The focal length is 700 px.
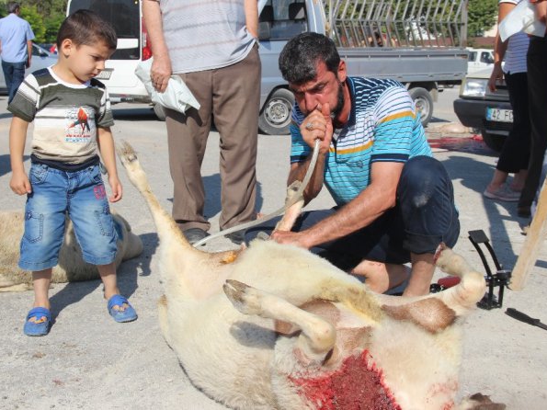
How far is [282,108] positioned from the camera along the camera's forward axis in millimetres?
11496

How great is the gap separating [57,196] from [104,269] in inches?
20.2

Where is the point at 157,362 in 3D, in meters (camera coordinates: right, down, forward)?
(-0.57, 0.78, 3.44)

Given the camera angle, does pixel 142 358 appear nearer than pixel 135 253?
Yes

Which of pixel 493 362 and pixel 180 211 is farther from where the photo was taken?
pixel 180 211

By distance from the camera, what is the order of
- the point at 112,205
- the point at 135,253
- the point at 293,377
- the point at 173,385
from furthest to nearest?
the point at 112,205, the point at 135,253, the point at 173,385, the point at 293,377

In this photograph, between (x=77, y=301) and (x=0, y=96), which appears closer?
(x=77, y=301)

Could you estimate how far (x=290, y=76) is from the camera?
11.0 feet

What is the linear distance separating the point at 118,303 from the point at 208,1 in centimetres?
252

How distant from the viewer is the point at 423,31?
43.9 ft

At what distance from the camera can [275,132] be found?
1147 cm

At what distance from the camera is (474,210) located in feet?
22.1

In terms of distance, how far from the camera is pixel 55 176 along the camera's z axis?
388 cm

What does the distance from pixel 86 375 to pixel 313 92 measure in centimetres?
174

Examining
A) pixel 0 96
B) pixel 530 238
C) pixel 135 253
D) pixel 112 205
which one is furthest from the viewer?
pixel 0 96

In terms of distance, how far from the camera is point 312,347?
2366mm

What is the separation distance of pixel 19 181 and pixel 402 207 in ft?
6.64

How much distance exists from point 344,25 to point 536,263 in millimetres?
7665

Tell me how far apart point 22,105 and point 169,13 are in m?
1.91

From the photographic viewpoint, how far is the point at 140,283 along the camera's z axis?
180 inches

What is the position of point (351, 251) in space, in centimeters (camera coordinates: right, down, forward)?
(44, 26, 394)

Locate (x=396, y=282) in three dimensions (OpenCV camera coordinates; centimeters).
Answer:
(71, 45, 403)

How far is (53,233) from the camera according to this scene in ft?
12.6
